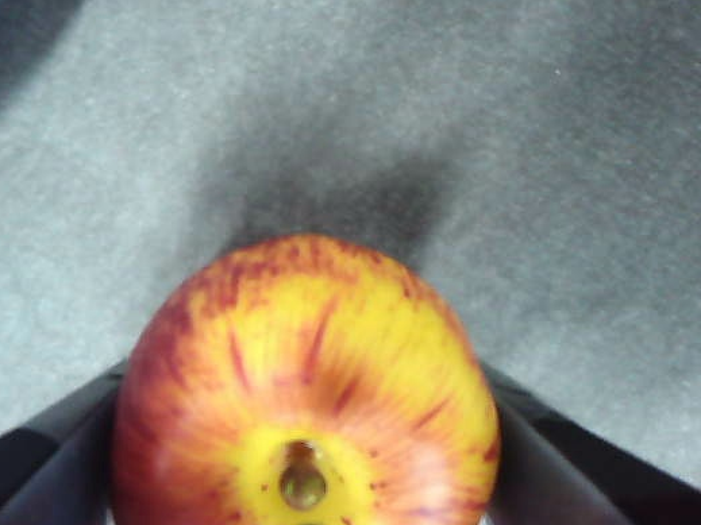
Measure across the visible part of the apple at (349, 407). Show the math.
Real size ≈ 6.0 cm
Opposite edges: (118, 407), (495, 407)
Apparent size = 495 - 118 = 377 px
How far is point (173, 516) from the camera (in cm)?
9.0
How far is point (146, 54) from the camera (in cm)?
13.6
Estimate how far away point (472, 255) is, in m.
0.15
